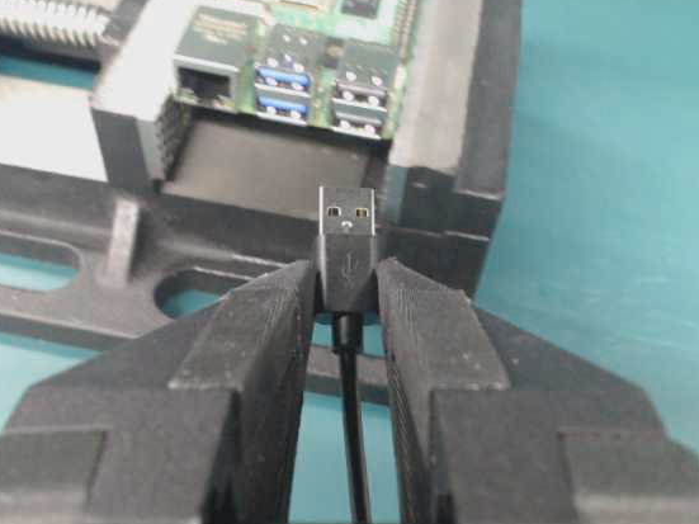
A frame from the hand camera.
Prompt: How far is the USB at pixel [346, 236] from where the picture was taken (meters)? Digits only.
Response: 0.169

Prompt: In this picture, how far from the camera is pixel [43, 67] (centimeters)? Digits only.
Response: 28.5

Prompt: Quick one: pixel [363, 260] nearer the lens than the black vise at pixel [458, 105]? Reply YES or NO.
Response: YES.

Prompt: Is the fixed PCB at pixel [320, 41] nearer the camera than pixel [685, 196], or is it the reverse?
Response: fixed PCB at pixel [320, 41]

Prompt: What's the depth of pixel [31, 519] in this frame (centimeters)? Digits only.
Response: 6.6

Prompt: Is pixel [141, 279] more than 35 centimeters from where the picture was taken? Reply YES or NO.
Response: NO.

